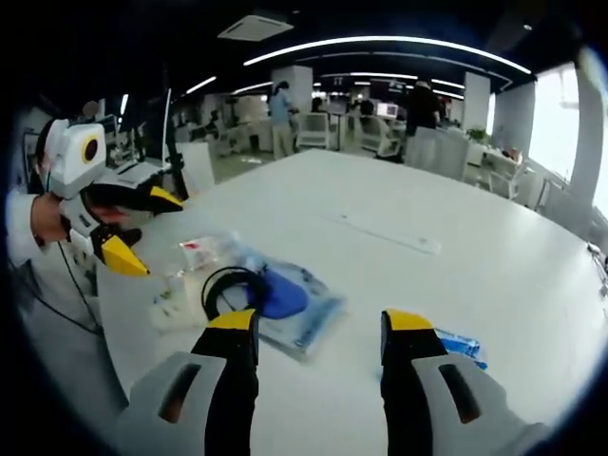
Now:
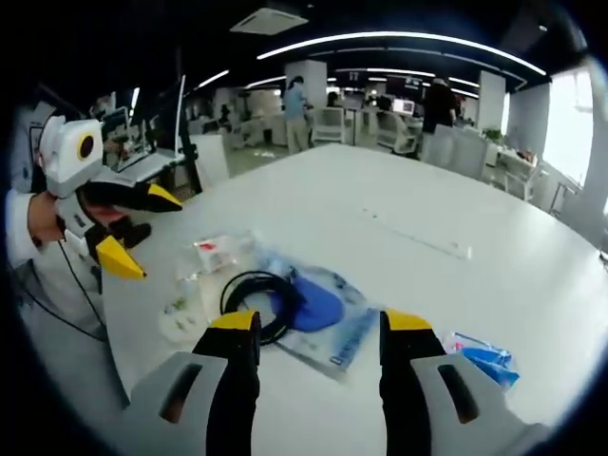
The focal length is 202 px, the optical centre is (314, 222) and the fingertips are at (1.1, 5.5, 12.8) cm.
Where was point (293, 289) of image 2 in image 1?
[263, 281]
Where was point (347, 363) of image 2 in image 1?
[307, 345]
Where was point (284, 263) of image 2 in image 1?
[257, 259]
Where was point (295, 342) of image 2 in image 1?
[263, 327]
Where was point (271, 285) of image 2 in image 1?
[245, 279]
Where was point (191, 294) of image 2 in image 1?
[177, 286]
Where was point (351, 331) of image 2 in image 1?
[314, 317]
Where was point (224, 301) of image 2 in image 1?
[205, 294]
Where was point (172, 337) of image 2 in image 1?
[160, 325]
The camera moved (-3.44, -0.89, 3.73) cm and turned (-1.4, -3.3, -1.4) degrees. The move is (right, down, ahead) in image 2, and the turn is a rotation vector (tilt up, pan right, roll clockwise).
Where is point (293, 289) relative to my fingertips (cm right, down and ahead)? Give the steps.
Match in image 1: (263, 281)
Lens distortion: too large to triangulate
Estimated depth ≈ 26.3 cm
Right of the camera ≈ -2.9 cm
Down from the camera ≈ 9.1 cm
From the fingertips = (right, down, depth) − fingertips = (-2.9, 9.1, 26.3) − (1.1, 5.5, 12.8) = (-4.0, 3.6, 13.5) cm
Between the fingers? no
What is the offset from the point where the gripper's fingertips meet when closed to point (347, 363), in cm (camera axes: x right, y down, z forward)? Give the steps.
Match in image 1: (307, 345)
Lens distortion: too large to triangulate
Estimated depth ≈ 17.0 cm
Right of the camera ≈ 3.4 cm
Down from the camera ≈ 14.7 cm
From the fingertips = (right, down, depth) − fingertips = (3.4, 14.7, 17.0) − (1.1, 5.5, 12.8) = (2.3, 9.2, 4.2) cm
Between the fingers? no
